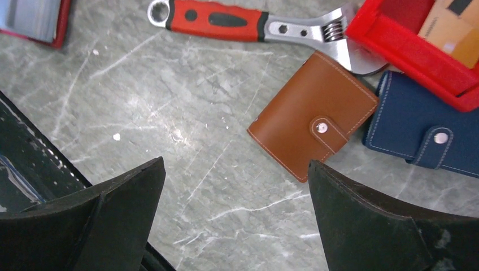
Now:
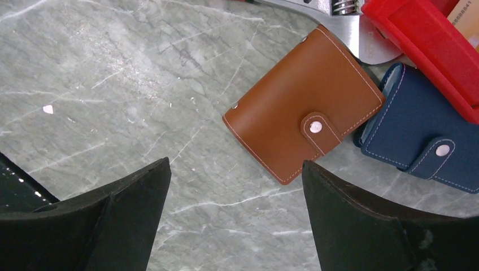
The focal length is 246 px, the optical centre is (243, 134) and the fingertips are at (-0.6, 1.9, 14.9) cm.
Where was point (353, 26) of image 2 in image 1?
[342, 47]
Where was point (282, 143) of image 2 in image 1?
[296, 145]
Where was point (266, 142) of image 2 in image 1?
[284, 146]
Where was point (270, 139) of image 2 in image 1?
[286, 142]
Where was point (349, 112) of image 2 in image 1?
[349, 113]
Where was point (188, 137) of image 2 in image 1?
[220, 150]
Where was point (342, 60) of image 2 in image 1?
[337, 73]
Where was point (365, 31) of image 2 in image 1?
[353, 50]
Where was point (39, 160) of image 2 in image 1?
[107, 178]
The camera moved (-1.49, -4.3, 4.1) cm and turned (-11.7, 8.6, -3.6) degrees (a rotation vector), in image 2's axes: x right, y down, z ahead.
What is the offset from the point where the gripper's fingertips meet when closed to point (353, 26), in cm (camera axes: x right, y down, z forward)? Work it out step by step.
In image 1: (342, 47)
Lens distortion: small
With the camera's turn undone = (342, 47) rotated by (11.7, -8.6, 3.6) degrees = (315, -3)
Parallax in x = 315 − 353 = -38 px
Pixels from centre = 315 − 243 = 72 px
Depth = (focal length × move right − pixels from centre × move ahead) ÷ parallax = (246 × (-1.49) − 72 × 4.1) ÷ (-38) = (-366.54 − 295.2) ÷ (-38) = -661.74 ÷ (-38) = 17.4 cm
Right of the camera = (x − centre x) × depth ÷ focal length = (353 − 243) × 17.4 ÷ 246 = 7.8 cm
Down from the camera = (y − centre y) × depth ÷ focal length = (26 − 134) × 17.4 ÷ 246 = -7.6 cm
Offset = (right, down, depth) − fingertips = (7.8, -7.6, 17.4) − (-0.6, 1.9, 14.9) = (8.4, -9.5, 2.5) cm
Would closing now pinch that exact spot? no
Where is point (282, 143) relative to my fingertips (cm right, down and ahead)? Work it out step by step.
In image 1: (296, 145)
Lens distortion: small
With the camera's turn undone = (296, 145) rotated by (11.7, -8.6, 3.6) degrees = (259, 97)
Parallax in y = 97 − 143 = -46 px
Pixels from centre = 97 − 134 = -37 px
Depth = (focal length × move down − pixels from centre × move ahead) ÷ parallax = (246 × (-4.3) − (-37) × 4.1) ÷ (-46) = (-1057.8 − (-151.7)) ÷ (-46) = -906.1 ÷ (-46) = 19.7 cm
Right of the camera = (x − centre x) × depth ÷ focal length = (282 − 243) × 19.7 ÷ 246 = 3.1 cm
Down from the camera = (y − centre y) × depth ÷ focal length = (143 − 134) × 19.7 ÷ 246 = 0.7 cm
Offset = (right, down, depth) − fingertips = (3.1, 0.7, 19.7) − (-0.6, 1.9, 14.9) = (3.7, -1.2, 4.8) cm
Would closing now pinch that exact spot? no
